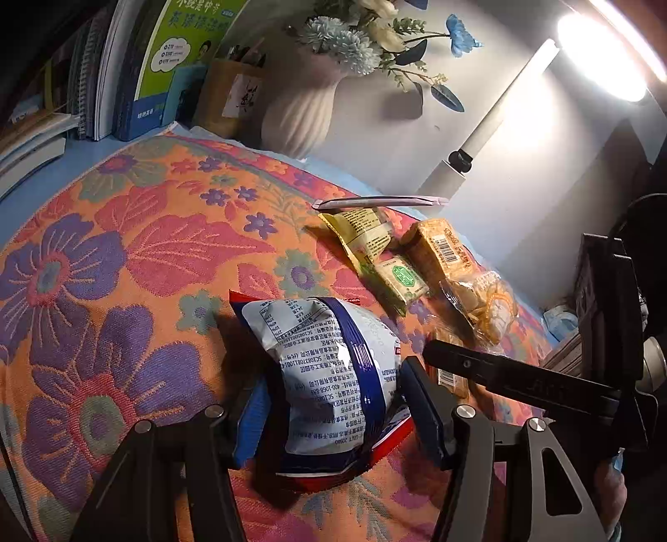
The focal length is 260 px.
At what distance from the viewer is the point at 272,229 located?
0.202 metres

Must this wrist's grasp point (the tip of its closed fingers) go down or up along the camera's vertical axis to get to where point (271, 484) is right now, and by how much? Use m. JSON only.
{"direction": "down", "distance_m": 0.052}

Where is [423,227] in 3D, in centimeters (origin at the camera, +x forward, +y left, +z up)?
(25.4, -9.3, 6.8)

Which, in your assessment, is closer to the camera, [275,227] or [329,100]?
[275,227]

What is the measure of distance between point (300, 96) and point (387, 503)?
399 mm

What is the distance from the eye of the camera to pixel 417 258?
0.851 feet

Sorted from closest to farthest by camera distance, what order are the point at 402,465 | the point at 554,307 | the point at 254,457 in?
1. the point at 254,457
2. the point at 402,465
3. the point at 554,307

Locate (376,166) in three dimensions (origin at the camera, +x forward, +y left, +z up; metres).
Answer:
(0.395, -0.071, 0.213)

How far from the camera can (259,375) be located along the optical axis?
0.093 metres

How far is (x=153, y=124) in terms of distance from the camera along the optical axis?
23.9 centimetres

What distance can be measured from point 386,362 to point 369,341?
11 mm

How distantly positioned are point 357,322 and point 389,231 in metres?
0.163

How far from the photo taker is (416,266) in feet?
0.866

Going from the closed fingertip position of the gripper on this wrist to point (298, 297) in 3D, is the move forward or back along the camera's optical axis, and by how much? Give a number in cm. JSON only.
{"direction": "forward", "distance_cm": 4.1}

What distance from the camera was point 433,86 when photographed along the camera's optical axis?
0.261 m

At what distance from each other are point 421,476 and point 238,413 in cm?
12.4

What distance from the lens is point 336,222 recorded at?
0.728 feet

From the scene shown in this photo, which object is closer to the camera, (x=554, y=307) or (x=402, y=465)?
(x=402, y=465)

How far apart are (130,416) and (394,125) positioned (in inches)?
17.91

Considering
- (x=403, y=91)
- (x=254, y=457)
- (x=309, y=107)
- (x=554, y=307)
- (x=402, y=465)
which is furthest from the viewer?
(x=554, y=307)

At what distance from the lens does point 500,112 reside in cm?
23.1

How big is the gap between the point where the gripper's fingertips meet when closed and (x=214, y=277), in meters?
0.088

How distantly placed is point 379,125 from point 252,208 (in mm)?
277

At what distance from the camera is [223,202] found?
193 millimetres

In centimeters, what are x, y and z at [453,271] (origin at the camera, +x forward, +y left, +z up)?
(23.9, -11.9, 2.1)

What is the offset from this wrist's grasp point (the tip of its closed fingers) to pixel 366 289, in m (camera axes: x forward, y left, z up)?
(0.081, -0.026, 0.037)

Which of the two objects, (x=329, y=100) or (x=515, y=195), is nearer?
(x=329, y=100)
